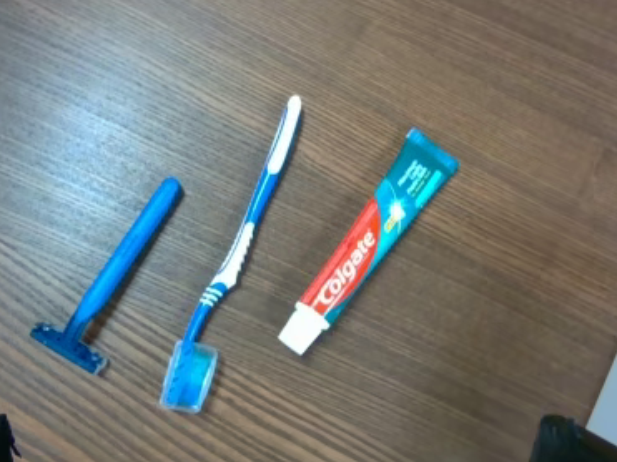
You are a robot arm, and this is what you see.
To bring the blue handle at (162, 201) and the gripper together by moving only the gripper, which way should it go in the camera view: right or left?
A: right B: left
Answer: B
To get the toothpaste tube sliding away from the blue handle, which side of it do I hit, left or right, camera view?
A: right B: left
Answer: B
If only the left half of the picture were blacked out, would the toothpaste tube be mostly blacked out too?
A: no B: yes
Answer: A
